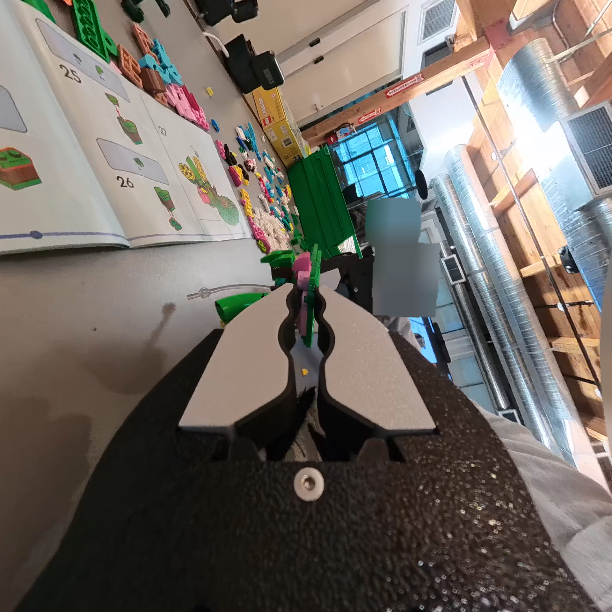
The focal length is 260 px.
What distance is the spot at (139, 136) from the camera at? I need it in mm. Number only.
182

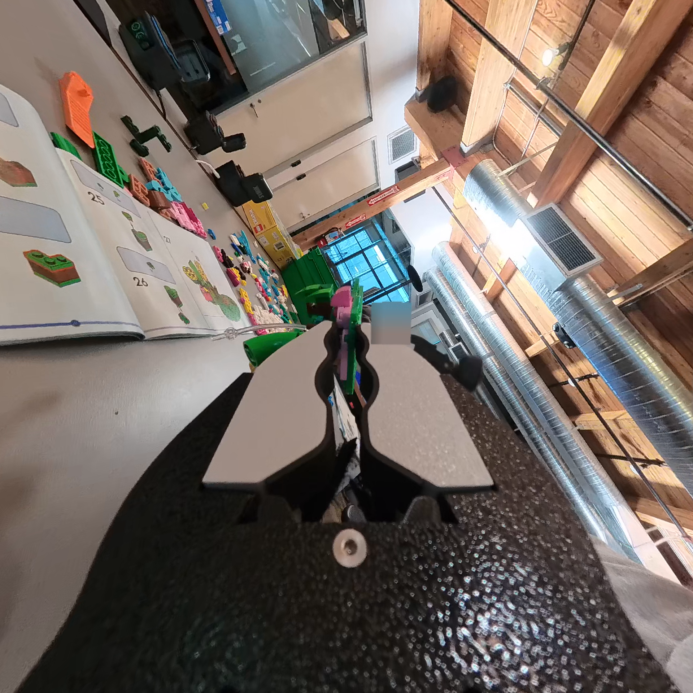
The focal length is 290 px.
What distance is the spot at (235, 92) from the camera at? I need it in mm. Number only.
3393

